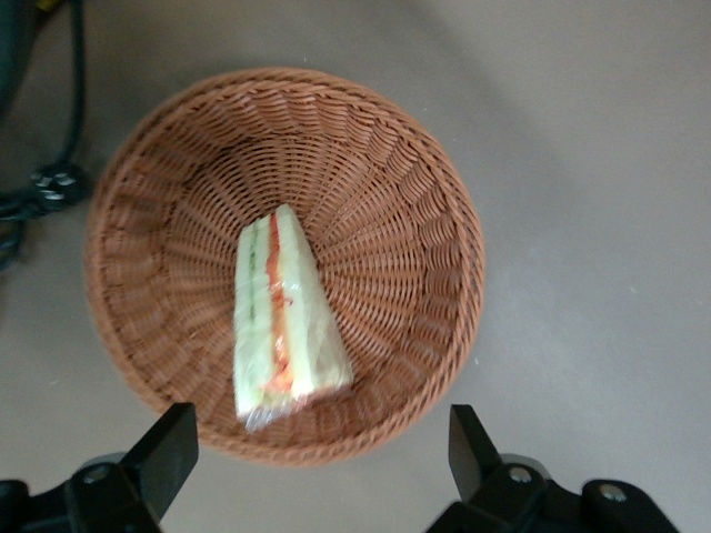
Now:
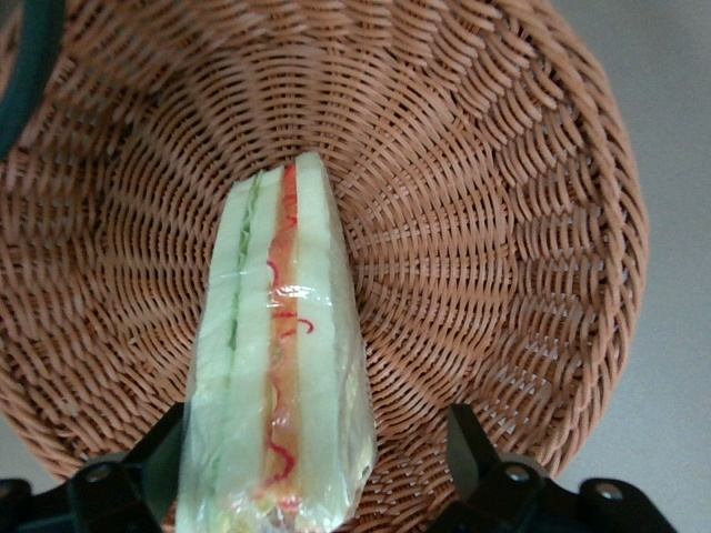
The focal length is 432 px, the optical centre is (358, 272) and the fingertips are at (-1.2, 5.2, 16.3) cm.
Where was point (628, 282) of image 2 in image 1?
[475, 254]
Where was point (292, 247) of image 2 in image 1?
[278, 261]
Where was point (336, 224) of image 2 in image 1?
[302, 245]
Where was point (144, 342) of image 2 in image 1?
[199, 335]
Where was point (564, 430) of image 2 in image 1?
[453, 345]
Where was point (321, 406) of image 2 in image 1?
[298, 339]
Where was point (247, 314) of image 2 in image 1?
[257, 300]
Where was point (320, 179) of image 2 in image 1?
[290, 220]
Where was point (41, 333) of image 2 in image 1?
[139, 335]
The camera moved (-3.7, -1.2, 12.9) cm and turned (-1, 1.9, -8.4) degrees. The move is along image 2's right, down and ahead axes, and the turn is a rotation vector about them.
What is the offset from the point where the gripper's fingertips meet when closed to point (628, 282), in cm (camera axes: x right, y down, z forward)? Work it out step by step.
In image 1: (475, 254)
Lens distortion: small
With the camera's turn undone = (475, 254) rotated by (1, -1.9, 8.4) degrees = (462, 263)
Parallax in x = 462 - 628 = -166 px
Pixels from centre = 462 - 358 = 104 px
Depth = (focal length * move right - pixels from centre * move ahead) / parallax = (432 * (-3.7) - 104 * 12.9) / (-166) = (-1598.4 - 1341.6) / (-166) = -2940 / (-166) = 17.7 cm
Right of the camera = (x - centre x) * depth / focal length = (628 - 358) * 17.7 / 432 = 11.1 cm
Down from the camera = (y - centre y) * depth / focal length = (282 - 272) * 17.7 / 432 = 0.4 cm
Offset = (right, down, depth) - fingertips = (11.1, 0.4, 17.7) - (-1.2, 5.2, 16.3) = (12.3, -4.8, 1.4) cm
Is that point where the fingertips would close? no
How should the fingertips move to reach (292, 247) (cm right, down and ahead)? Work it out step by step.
In image 1: (278, 261)
Lens distortion: small
With the camera's turn undone = (278, 261) rotated by (1, -1.9, 8.4) degrees = (266, 241)
Parallax in x = 266 - 292 = -26 px
Pixels from centre = 266 - 358 = -92 px
Depth = (focal length * move right - pixels from centre * move ahead) / parallax = (432 * (-3.7) - (-92) * 12.9) / (-26) = (-1598.4 - (-1186.8)) / (-26) = -411.6 / (-26) = 15.8 cm
Right of the camera = (x - centre x) * depth / focal length = (292 - 358) * 15.8 / 432 = -2.4 cm
Down from the camera = (y - centre y) * depth / focal length = (247 - 272) * 15.8 / 432 = -0.9 cm
Offset = (right, down, depth) - fingertips = (-2.4, -0.9, 15.8) - (-1.2, 5.2, 16.3) = (-1.2, -6.1, -0.5) cm
Is that point where the fingertips would close? no
